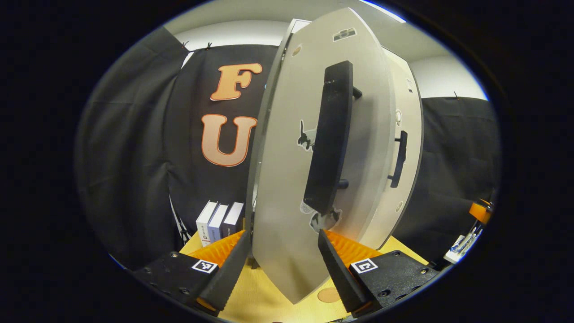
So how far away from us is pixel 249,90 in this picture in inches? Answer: About 29.7 in
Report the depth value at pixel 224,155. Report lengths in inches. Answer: About 31.4 in
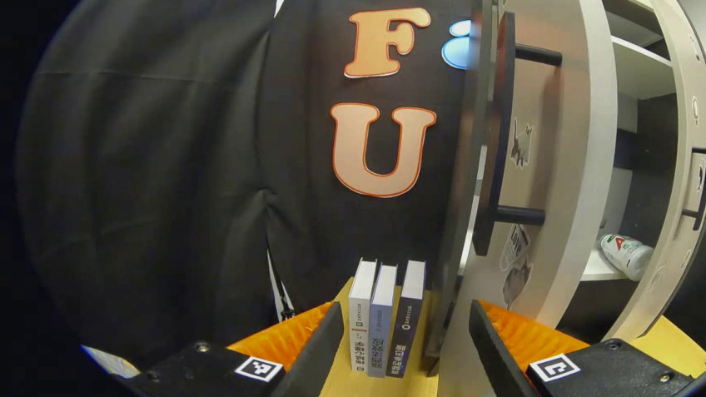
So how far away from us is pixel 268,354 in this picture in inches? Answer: About 3.7 in
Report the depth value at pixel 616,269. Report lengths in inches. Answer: About 11.7 in
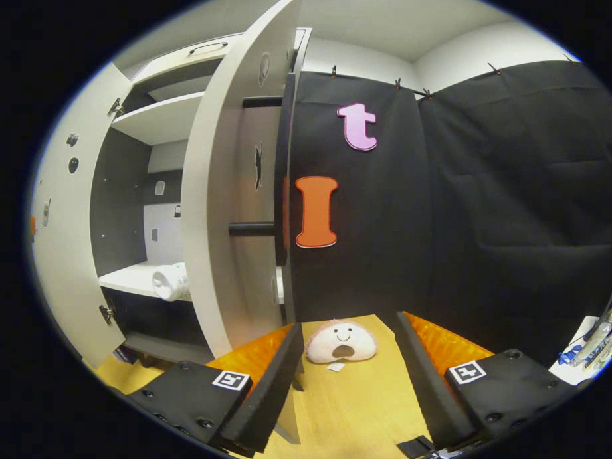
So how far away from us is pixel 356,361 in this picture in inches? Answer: About 20.4 in
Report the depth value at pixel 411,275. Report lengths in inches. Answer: About 33.4 in
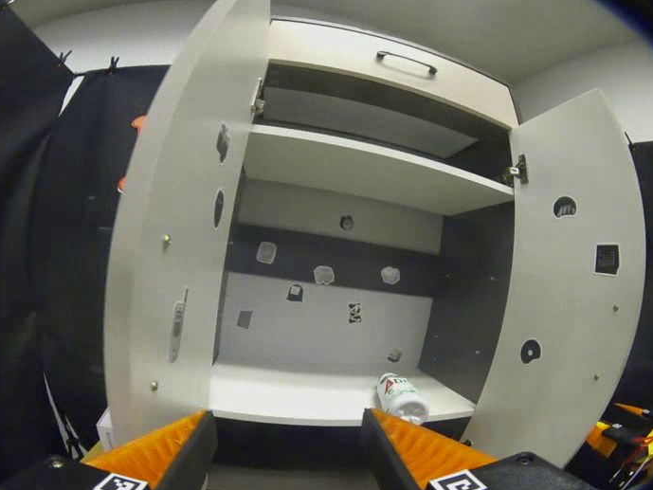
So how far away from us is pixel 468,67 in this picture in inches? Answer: About 19.5 in
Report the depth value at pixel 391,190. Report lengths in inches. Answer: About 25.2 in
